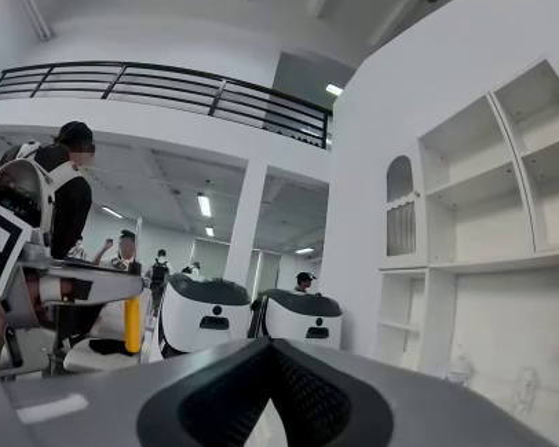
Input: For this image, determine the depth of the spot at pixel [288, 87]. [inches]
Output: 143.7 in
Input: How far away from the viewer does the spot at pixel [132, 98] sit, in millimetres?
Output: 2092 mm
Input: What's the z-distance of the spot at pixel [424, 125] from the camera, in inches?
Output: 42.6 in
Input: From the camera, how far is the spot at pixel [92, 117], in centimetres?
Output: 171.9 cm
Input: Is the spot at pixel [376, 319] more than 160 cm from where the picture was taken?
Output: No
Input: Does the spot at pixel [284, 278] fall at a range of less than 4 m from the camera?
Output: No
